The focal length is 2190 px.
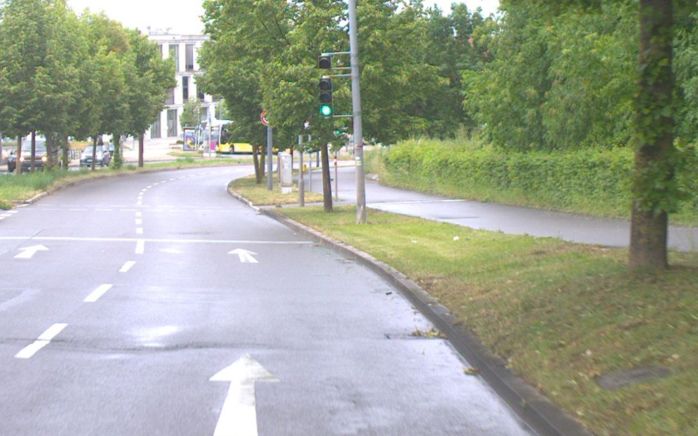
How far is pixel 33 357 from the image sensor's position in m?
16.3

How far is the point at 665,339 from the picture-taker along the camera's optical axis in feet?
44.7

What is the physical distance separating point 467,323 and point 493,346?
6.89 ft

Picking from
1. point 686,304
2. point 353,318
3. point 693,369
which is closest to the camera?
point 693,369

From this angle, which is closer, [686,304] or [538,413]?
[538,413]

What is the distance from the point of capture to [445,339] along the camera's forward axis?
60.6 ft

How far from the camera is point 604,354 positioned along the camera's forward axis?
13.7m

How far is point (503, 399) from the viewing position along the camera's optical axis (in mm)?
13843

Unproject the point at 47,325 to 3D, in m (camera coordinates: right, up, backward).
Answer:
(-2.60, -0.92, -18.81)

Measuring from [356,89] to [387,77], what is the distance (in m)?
1.53

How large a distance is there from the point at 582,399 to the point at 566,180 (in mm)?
40487

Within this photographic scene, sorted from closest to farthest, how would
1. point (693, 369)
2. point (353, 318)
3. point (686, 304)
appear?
point (693, 369)
point (686, 304)
point (353, 318)

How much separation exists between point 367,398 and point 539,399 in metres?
1.26

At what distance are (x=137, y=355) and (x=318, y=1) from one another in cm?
3722

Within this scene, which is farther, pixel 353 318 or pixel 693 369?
pixel 353 318

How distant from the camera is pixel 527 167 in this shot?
58.6 m

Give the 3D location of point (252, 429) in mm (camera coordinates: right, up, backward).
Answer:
(-539, -1182, -12267)

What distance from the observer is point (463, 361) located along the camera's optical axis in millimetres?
16506

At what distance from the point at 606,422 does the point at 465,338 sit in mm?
6953

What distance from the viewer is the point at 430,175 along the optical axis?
77181 mm

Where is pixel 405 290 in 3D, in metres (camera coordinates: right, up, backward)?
(0.64, -0.81, -24.96)

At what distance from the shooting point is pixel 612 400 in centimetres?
1224
